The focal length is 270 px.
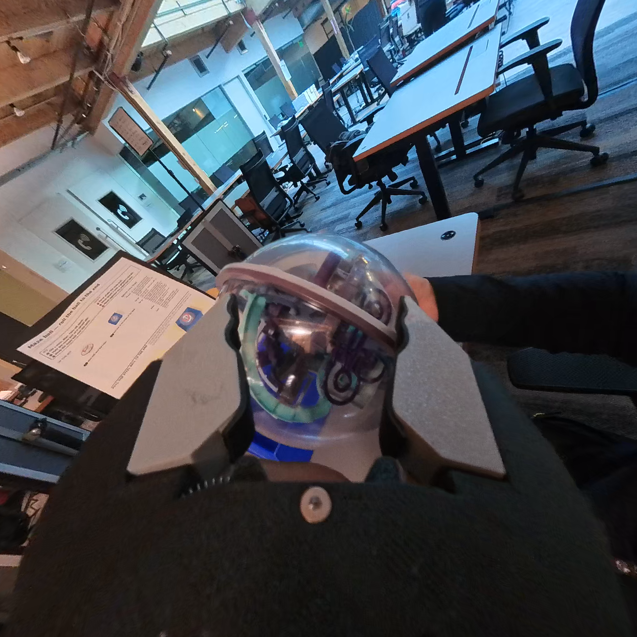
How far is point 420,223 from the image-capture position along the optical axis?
2.130m

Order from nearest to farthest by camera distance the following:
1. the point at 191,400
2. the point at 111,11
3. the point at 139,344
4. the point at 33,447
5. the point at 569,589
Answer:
the point at 569,589
the point at 191,400
the point at 139,344
the point at 33,447
the point at 111,11

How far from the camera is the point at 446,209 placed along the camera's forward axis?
1.791 meters

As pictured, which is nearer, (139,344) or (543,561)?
(543,561)

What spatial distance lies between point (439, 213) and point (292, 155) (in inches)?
104.23

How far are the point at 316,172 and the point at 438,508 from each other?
5.242 metres

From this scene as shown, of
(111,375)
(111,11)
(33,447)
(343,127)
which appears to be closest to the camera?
(111,375)

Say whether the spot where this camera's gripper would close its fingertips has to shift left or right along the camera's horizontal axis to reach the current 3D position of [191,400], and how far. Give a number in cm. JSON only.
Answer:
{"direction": "left", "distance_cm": 3.5}

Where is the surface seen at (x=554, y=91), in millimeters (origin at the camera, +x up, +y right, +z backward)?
(1199, 1245, -1411)

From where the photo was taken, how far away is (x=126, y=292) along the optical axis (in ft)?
2.072

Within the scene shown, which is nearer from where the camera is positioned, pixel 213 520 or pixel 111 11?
pixel 213 520

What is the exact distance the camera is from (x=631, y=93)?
1.768 meters

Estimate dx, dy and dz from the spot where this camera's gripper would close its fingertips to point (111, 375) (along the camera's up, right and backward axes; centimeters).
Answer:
(-13.2, -42.5, -39.8)

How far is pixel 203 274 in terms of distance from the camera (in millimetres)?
4491

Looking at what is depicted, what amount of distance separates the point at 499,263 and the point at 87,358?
1780 mm

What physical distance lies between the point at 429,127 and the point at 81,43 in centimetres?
525.2

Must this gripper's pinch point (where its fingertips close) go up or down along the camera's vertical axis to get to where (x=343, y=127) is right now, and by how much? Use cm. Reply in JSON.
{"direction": "up", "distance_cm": 159.4}

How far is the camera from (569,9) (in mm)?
3123

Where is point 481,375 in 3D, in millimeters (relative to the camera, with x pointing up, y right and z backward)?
(-18, 50, -82)

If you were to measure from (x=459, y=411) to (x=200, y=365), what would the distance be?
77mm

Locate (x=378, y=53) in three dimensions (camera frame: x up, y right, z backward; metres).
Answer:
(2.599, 0.584, -2.619)

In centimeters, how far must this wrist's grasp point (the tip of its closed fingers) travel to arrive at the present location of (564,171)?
230.8

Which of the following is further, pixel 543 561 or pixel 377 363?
pixel 377 363

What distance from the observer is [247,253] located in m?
1.132

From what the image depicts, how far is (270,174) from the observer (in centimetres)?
298.7

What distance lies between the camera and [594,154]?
151.6 centimetres
